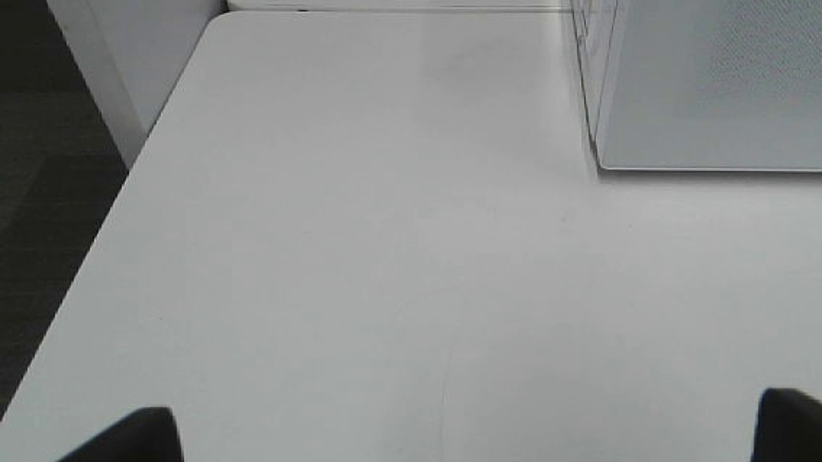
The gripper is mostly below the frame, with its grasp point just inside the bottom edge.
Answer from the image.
claw alignment to the microwave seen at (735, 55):
Right: 17.8 centimeters / up: 3.0 centimeters
depth at the microwave:
45.4 centimeters
